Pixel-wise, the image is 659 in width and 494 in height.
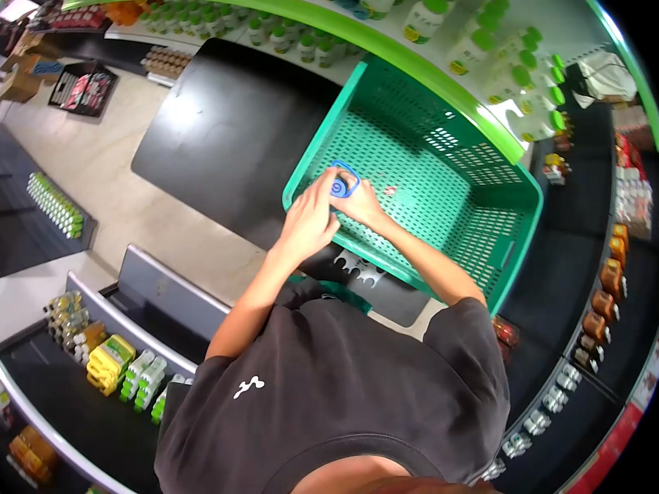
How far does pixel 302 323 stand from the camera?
0.43m

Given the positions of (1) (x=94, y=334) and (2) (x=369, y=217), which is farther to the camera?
(1) (x=94, y=334)

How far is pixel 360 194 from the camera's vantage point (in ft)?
1.55

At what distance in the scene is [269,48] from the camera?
2.149 ft

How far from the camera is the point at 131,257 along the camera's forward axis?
1235mm

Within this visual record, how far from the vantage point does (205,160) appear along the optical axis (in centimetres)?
70.5

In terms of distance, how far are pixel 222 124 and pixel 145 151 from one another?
0.31 m

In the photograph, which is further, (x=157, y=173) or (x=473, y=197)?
(x=473, y=197)

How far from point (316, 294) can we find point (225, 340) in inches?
10.19

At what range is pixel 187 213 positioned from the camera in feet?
4.13

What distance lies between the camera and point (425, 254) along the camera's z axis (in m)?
0.44

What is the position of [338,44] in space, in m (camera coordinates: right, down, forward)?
(0.057, -0.647, 0.624)

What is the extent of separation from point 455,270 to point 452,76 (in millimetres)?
376

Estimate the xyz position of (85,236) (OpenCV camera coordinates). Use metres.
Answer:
(-1.763, -0.075, 1.203)

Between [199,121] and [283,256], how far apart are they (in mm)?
617

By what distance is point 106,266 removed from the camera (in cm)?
129.9

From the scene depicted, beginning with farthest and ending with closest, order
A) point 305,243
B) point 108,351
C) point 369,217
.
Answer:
point 108,351 > point 369,217 > point 305,243

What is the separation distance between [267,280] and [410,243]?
0.854 feet

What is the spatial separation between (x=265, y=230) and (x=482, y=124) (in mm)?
686

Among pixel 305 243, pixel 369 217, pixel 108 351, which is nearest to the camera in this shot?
pixel 305 243

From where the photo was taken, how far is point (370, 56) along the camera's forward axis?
1.417 ft

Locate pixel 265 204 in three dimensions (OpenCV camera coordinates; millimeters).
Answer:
(-201, -135, 773)

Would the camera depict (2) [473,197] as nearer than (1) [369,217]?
No
